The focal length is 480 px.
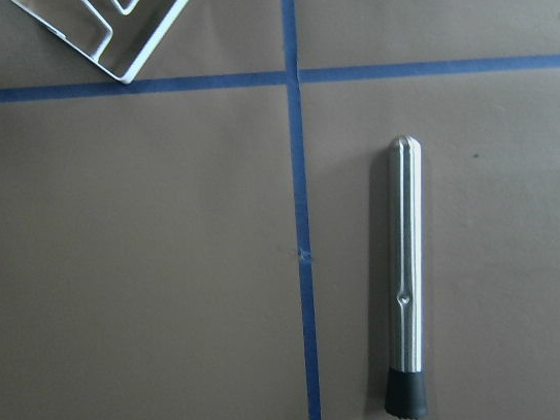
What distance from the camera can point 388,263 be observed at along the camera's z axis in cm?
36.3

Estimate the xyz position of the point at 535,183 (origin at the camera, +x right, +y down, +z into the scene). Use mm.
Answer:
(198, -21, 372)

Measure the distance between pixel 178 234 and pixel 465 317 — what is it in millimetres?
233

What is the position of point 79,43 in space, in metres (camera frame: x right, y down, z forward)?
(-0.146, -0.121, 0.353)

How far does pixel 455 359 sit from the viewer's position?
37.7 cm

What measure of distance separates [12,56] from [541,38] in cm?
39.4

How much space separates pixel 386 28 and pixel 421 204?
0.135 metres

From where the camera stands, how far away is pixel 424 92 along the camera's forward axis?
36.6 centimetres

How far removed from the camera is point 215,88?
14.19 inches

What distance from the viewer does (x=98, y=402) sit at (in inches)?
14.53

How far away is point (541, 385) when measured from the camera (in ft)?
1.248

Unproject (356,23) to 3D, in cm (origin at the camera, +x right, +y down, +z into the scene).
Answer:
(5.7, -13.8, 36.1)

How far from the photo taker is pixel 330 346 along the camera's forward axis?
37.3cm

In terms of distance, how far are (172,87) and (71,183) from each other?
0.104 meters

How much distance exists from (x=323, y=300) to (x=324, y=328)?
2.2 cm

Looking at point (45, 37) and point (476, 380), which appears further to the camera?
point (476, 380)

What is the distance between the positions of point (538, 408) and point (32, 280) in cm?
41.2

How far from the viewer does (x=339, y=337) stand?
0.373 meters

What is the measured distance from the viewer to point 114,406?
36.9cm
